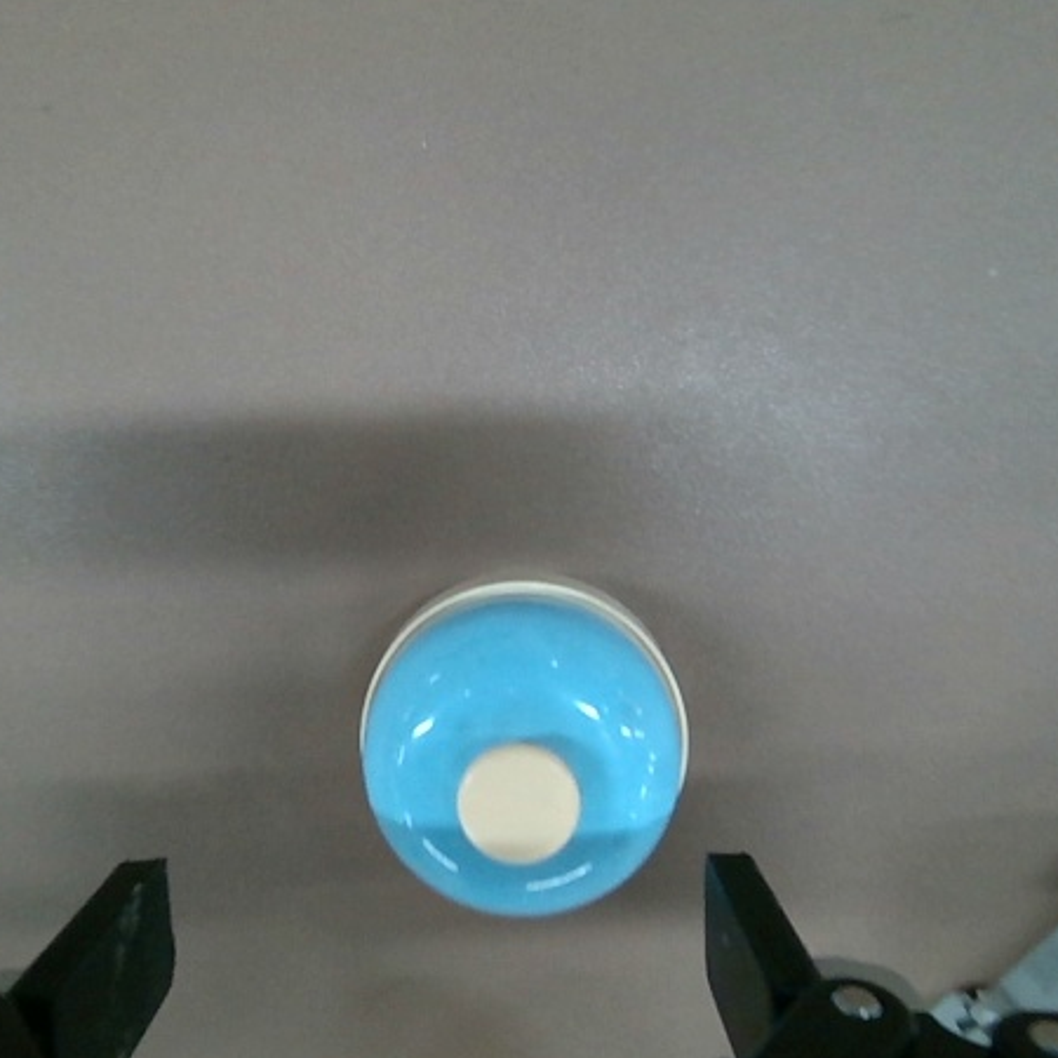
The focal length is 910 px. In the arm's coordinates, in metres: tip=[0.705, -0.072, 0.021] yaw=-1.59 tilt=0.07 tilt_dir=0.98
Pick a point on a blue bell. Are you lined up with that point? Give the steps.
Blue bell: pixel (523, 751)
Where the gripper would land: (436, 873)
Error right in the picture: about 0.016 m
Error up in the picture: about 0.027 m
Picture right, in the arm's axes = (cos(yaw), sin(yaw)) = (cos(-1.59), sin(-1.59)) = (-0.019, -1.000)
Picture up, in the arm's axes = (-sin(yaw), cos(yaw)) = (1.000, -0.019)
Move = error right * picture right + error up * picture up = 0.016 * (-0.019, -1.000) + 0.027 * (1.000, -0.019) = (0.027, -0.017) m
New position = tip + move = (0.705, -0.072) + (0.027, -0.017) = (0.732, -0.089) m
Length of the move = sqrt(0.027^2 + (-0.017)^2) = 0.032 m
Lined up (within 0.02 m)? 0.032 >= 0.02, so no
